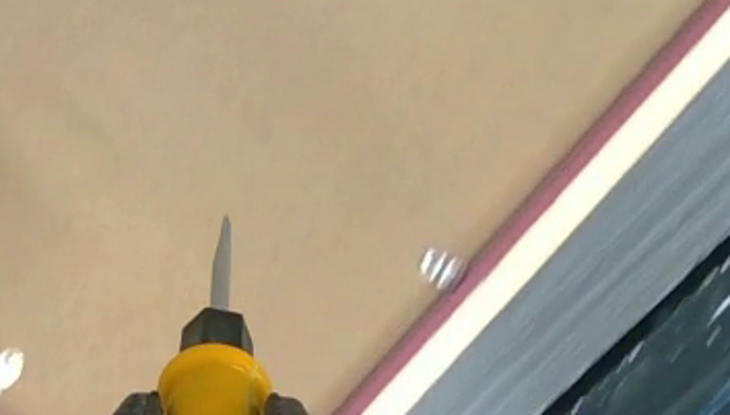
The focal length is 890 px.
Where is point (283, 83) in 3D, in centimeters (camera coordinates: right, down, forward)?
(-2.6, -3.7, 27.8)

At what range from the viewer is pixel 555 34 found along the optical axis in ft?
1.04

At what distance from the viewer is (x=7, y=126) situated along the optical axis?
243 millimetres

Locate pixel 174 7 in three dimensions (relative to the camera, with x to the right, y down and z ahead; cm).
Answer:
(-5.5, -5.7, 25.6)

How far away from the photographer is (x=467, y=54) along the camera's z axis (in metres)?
0.30

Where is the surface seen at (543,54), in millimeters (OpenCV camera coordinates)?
(58, -50, 318)

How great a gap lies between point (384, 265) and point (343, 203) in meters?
0.03

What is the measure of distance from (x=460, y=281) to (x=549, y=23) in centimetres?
9.2

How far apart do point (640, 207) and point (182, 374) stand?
27.9 centimetres

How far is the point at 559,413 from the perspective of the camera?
0.39 metres

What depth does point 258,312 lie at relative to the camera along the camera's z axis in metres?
0.30

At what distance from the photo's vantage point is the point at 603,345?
1.265 ft

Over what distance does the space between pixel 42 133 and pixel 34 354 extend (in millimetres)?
70

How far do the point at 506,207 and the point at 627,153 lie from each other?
0.05m

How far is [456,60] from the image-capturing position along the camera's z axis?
0.30 metres

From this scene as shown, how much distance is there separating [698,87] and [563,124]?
0.05 metres

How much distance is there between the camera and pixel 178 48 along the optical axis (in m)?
0.26

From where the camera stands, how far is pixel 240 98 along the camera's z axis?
27.3 centimetres
